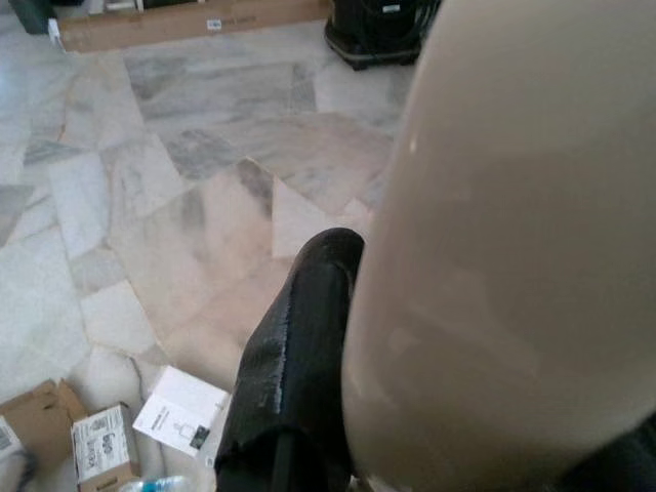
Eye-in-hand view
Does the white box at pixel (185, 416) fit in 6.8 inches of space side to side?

Yes.

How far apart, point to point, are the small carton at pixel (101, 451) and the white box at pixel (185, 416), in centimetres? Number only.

12.9

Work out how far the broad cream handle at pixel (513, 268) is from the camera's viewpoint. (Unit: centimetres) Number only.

5.3

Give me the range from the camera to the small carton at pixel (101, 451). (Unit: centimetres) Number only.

64.2

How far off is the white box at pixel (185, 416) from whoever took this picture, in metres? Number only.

0.674

